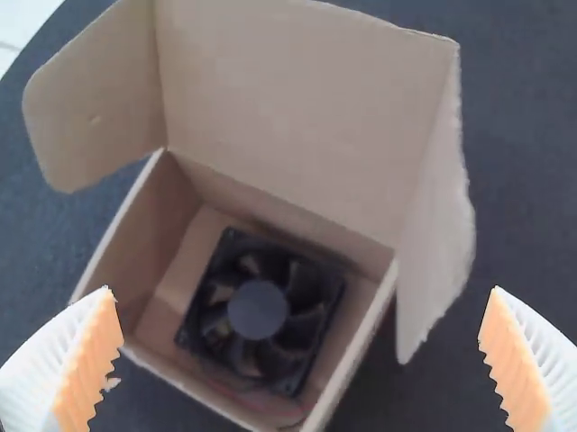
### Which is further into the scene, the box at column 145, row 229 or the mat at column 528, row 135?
the mat

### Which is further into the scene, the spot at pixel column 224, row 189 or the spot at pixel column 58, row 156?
the spot at pixel column 224, row 189

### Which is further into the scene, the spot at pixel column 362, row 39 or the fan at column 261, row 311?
the fan at column 261, row 311

